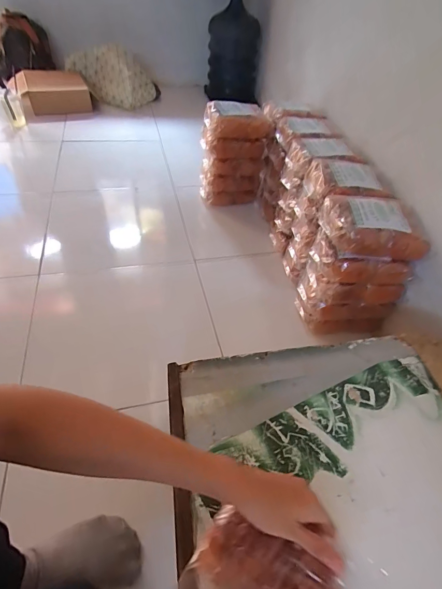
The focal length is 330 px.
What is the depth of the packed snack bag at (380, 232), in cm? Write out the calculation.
Opposite edges: (318, 223), (425, 234)
Real size ≈ 20.7 cm
Size in the image = sqrt((425 - 318)^2 + (234 - 223)^2) = 108 px
Distance from the camera = focal length * real size / size in the image = 330 * 20.7 / 108 = 63.2 cm
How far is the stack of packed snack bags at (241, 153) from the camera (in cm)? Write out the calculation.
Opposite edges: (236, 101), (236, 205)
Real size ≈ 33.1 cm
Size in the image = 205 - 101 = 104 px
Distance from the camera = focal length * real size / size in the image = 330 * 33.1 / 104 = 105.0 cm
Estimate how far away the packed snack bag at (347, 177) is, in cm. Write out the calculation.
Opposite edges: (302, 181), (378, 177)
Real size ≈ 16.7 cm
Size in the image = sqrt((378 - 302)^2 + (181 - 177)^2) = 76 px
Distance from the camera = focal length * real size / size in the image = 330 * 16.7 / 76 = 72.5 cm
